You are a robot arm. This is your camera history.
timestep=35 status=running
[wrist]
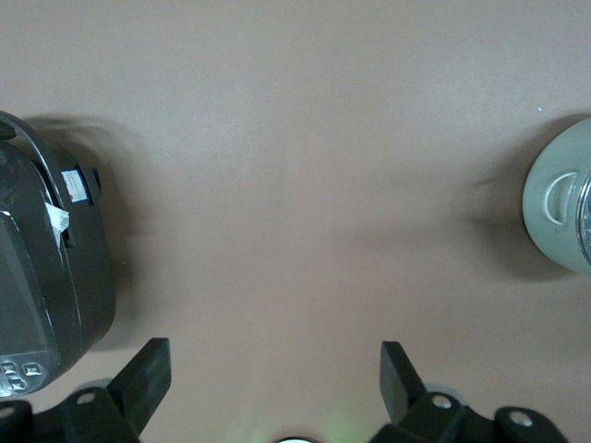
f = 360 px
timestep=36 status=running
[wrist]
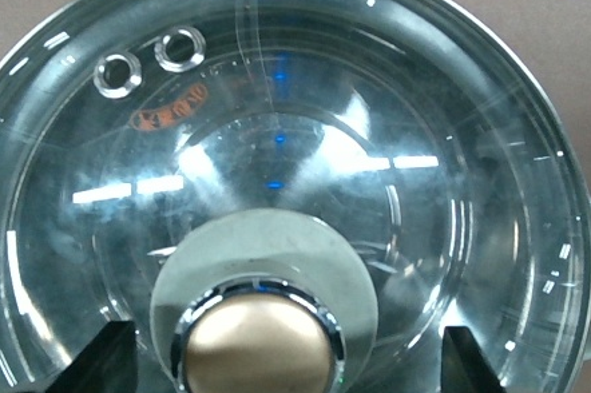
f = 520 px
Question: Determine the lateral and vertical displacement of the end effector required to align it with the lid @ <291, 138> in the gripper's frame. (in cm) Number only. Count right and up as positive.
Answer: (0.1, 6.8)

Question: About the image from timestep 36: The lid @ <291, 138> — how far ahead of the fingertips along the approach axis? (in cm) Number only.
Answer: 0.9

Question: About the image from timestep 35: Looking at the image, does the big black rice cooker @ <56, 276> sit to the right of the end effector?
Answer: Nope.

